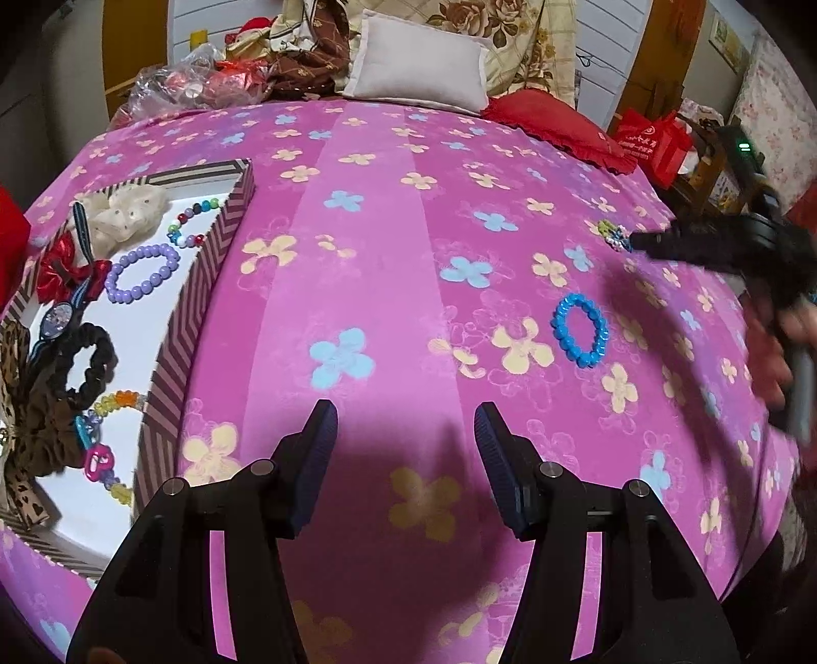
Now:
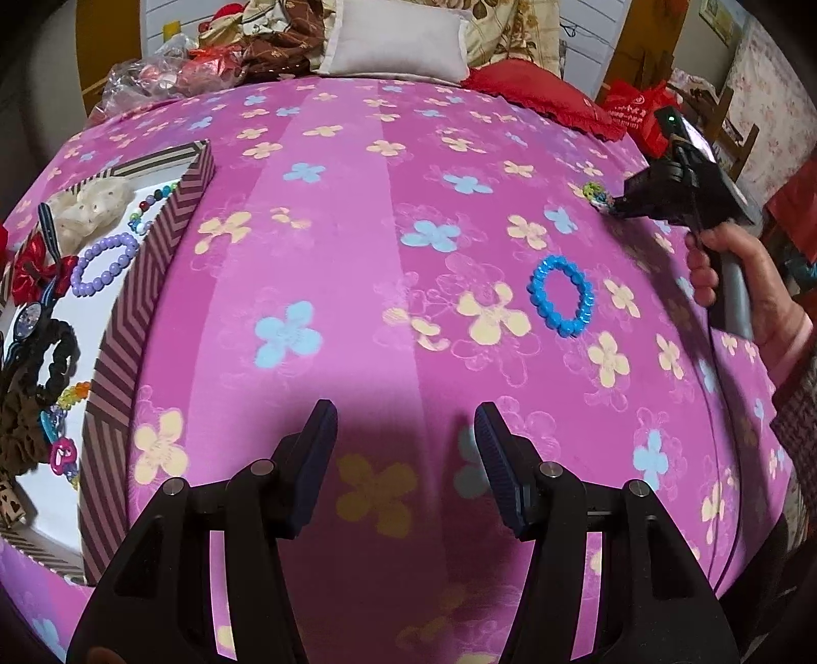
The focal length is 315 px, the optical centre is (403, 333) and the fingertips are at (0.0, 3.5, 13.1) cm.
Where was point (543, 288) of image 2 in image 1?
[565, 324]
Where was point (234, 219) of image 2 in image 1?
[279, 242]
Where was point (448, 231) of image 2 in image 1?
[481, 267]
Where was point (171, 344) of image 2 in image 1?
[221, 360]
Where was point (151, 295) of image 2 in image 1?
[200, 310]
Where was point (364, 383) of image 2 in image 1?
[413, 406]
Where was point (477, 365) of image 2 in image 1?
[510, 392]
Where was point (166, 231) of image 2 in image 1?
[215, 248]
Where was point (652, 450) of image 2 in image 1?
[656, 468]
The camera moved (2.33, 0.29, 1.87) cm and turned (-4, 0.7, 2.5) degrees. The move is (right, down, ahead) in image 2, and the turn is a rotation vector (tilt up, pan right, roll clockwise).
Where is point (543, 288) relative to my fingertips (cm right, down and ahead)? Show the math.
In image 1: (565, 324)
Lens distortion: too large to triangulate
Depth by eye ~ 19.9 cm
Right of the camera ~ 9.6 cm
Down from the camera ~ -3.1 cm
Offset = (right, down, depth) - fingertips = (9.6, -3.1, 19.9) - (0.0, 3.5, 13.1) = (9.6, -6.6, 6.8) cm
Between the fingers? no
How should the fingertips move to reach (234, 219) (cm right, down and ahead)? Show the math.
In image 1: (279, 242)
Lens distortion: too large to triangulate
Depth by eye ~ 19.8 cm
Right of the camera ~ -12.6 cm
Down from the camera ~ -8.5 cm
Offset = (right, down, depth) - fingertips = (-12.6, -8.5, 19.8) - (0.0, 3.5, 13.1) = (-12.6, -12.0, 6.7) cm
Between the fingers? no
